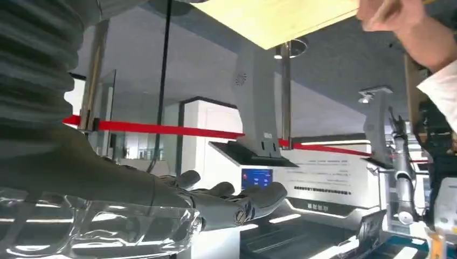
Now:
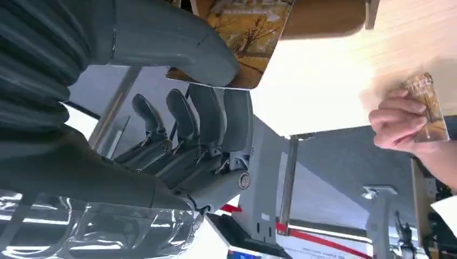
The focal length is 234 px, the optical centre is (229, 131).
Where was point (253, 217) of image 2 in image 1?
[257, 138]
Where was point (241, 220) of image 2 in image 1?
[245, 142]
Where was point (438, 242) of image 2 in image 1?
[428, 126]
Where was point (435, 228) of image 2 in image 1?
[425, 115]
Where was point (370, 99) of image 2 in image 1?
out of view
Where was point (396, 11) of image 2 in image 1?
out of view
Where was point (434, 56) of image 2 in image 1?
out of view
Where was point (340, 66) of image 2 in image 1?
out of view
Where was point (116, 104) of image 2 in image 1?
[97, 59]
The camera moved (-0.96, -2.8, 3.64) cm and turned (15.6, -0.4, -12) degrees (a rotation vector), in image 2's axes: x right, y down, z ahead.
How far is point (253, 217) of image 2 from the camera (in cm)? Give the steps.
In image 1: (257, 138)
Lens distortion: small
Corrected for the turn = (257, 138) rotated by (-15.6, 0.4, 12) degrees = (251, 210)
Disparity in y = 210 - 217 = -7 px, too small to triangulate
Depth ≈ 114.6 cm
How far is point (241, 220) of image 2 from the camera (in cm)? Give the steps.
In image 1: (245, 142)
Lens distortion: small
Corrected for the turn = (245, 142) rotated by (-15.6, 0.4, 12) degrees = (238, 211)
Disparity in y = 211 - 220 = -9 px, too small to triangulate
Depth ≈ 118.5 cm
